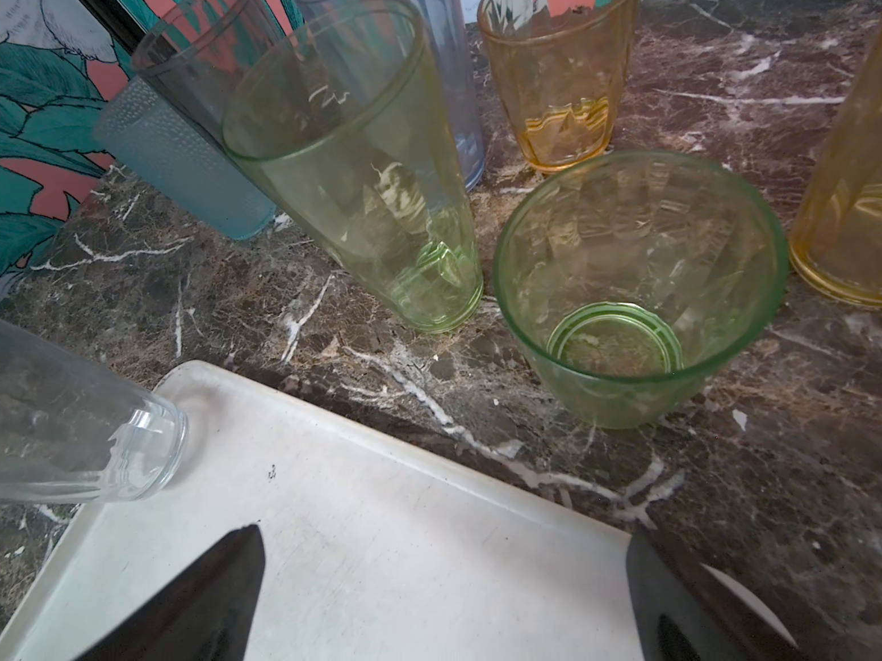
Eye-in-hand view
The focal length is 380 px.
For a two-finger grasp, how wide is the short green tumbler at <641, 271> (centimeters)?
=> 8.3 cm
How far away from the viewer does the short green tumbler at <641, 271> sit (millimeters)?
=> 178 mm
